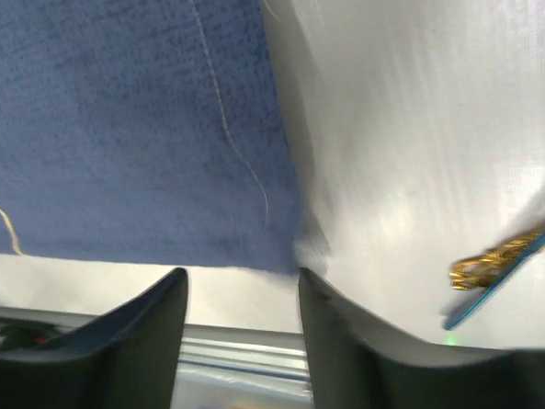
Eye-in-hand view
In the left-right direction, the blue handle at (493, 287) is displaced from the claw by 11 centimetres right.
